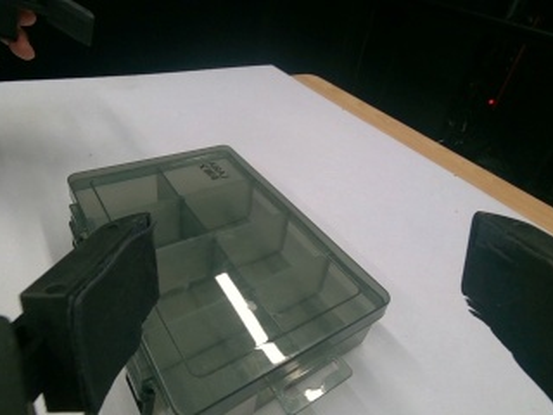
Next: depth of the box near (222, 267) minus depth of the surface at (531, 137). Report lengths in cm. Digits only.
-139.0
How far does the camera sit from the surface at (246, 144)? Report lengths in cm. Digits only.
43.8
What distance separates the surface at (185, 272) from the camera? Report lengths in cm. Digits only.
22.4
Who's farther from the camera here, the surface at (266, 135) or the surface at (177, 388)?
surface at (266, 135)
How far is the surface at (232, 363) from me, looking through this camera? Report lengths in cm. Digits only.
17.5
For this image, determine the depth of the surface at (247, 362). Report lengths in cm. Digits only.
17.6
